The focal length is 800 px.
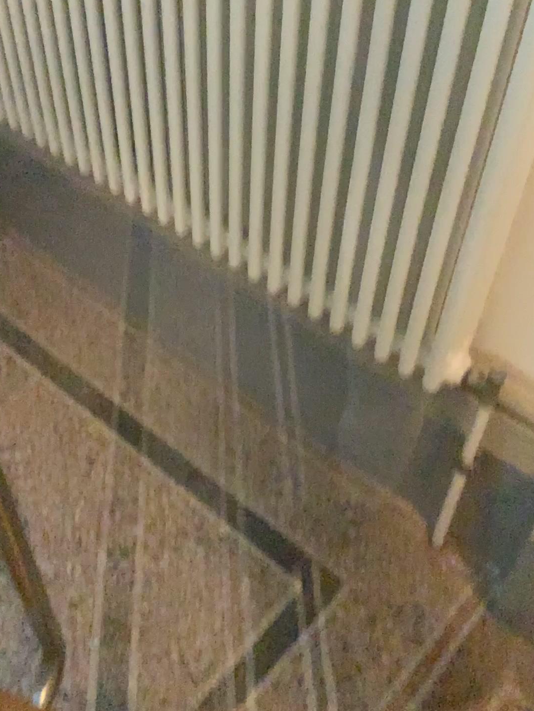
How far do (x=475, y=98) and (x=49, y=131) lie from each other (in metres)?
1.15

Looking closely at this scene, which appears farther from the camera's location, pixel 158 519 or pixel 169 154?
pixel 158 519

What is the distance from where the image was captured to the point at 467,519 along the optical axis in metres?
1.51

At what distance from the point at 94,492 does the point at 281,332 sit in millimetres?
493

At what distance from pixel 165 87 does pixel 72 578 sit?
0.89 meters

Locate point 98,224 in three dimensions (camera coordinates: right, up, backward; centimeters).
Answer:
(-40, 31, -185)

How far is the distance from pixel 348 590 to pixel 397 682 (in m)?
0.18

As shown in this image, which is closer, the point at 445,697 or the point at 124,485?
the point at 445,697

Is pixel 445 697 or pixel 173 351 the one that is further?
pixel 173 351

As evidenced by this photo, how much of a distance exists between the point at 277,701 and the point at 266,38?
1038 millimetres

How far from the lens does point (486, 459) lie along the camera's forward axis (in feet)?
4.36

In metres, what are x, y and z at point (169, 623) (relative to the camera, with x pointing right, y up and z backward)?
(-0.17, -0.48, -1.41)

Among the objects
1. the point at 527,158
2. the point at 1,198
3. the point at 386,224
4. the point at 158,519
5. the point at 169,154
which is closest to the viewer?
the point at 527,158

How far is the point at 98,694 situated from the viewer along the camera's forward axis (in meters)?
1.33

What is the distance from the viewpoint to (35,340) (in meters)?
1.87

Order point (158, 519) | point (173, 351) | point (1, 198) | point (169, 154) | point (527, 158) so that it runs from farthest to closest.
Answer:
1. point (1, 198)
2. point (173, 351)
3. point (158, 519)
4. point (169, 154)
5. point (527, 158)

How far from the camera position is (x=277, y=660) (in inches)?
54.1

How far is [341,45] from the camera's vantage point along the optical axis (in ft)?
3.34

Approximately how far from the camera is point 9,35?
1.50 metres

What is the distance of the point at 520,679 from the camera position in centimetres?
135

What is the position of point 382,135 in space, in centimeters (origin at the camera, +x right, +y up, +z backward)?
(15, 29, -104)

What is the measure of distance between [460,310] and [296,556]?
0.64 metres

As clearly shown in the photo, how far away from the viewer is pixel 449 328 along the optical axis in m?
1.14
